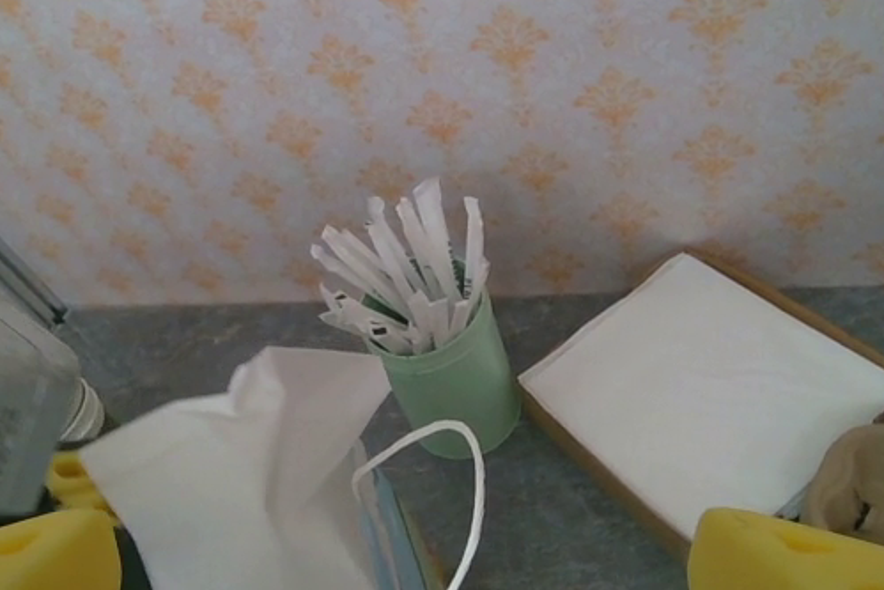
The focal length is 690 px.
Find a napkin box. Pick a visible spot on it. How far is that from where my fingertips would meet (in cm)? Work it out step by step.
Where the fingertips would meet: at (403, 540), depth ≈ 9.3 cm
Napkin box: at (713, 381), depth ≈ 54.1 cm
Forward = object depth − fingertip depth = 54.1 − 9.3 = 44.8 cm
Right of the fingertips ≈ 24.5 cm
Down from the fingertips ≈ 4.5 cm
Straight-line distance = √(forward² + right² + down²) = √(44.8² + 24.5² + 4.5²) = 51.3 cm
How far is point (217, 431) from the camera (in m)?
0.231
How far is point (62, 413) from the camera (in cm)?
16.5
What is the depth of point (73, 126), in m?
0.705
